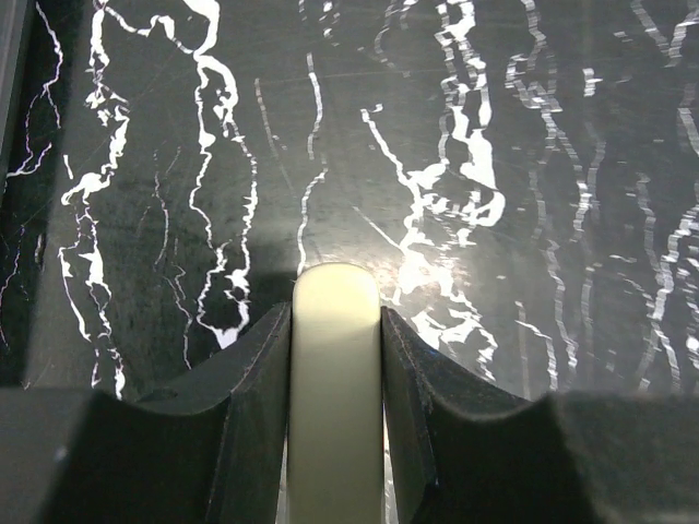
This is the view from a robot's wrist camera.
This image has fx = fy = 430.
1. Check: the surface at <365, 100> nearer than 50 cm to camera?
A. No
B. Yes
B
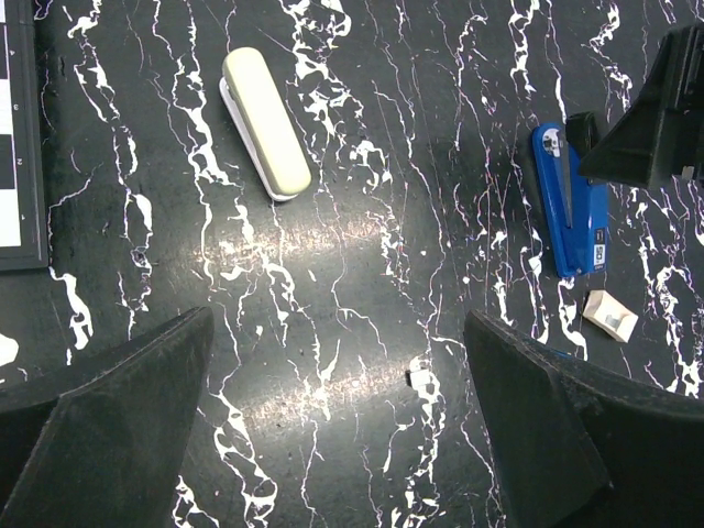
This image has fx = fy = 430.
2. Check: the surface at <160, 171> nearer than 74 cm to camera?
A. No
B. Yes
B
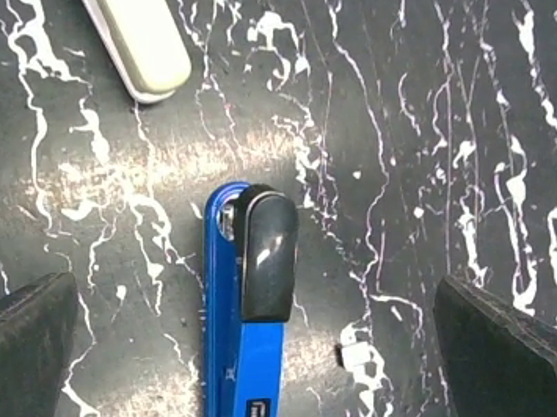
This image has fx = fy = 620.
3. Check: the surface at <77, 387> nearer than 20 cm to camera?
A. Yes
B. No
B
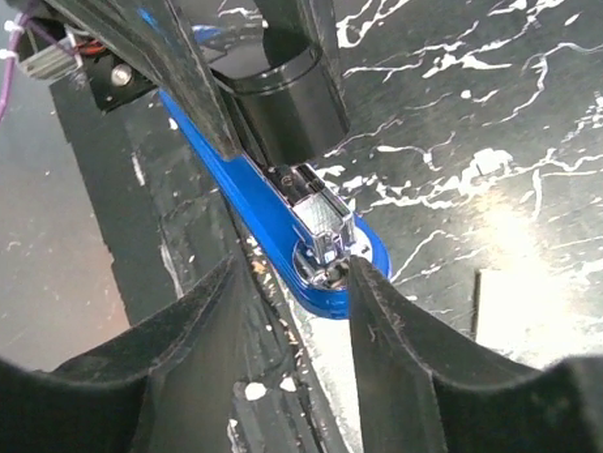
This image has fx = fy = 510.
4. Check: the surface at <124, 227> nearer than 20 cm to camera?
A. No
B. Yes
A
